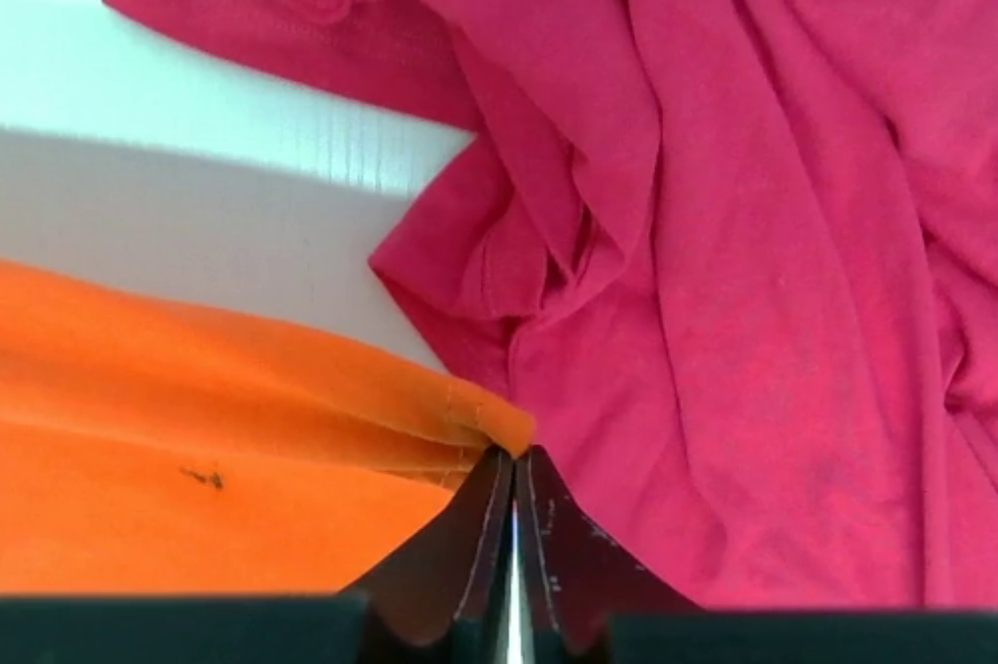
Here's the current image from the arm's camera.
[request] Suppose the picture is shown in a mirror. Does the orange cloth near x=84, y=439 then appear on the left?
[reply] No.
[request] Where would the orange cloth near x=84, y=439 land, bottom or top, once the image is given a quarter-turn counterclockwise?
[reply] Bottom.
